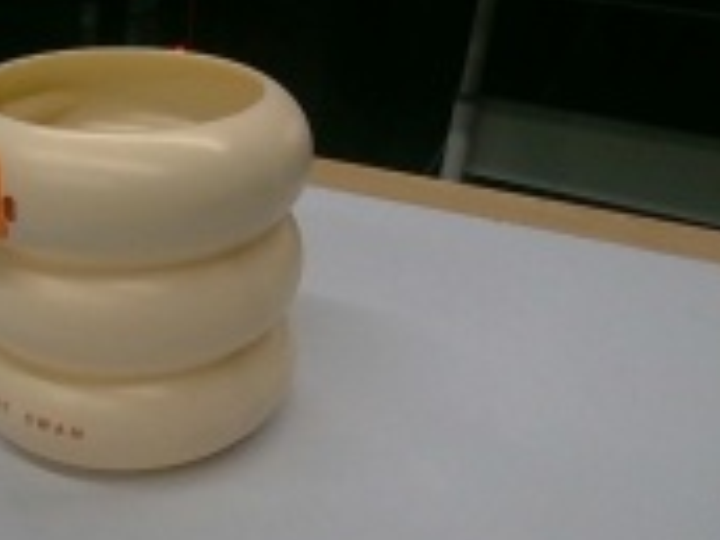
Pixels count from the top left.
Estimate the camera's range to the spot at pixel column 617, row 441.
Close to 29.5 cm.

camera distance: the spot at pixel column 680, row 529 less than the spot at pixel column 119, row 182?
No

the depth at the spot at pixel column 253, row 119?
Approximately 22.8 cm.

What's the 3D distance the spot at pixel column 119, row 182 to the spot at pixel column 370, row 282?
Looks like 18.1 cm.

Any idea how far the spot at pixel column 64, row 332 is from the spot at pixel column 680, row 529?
Approximately 17.5 cm.

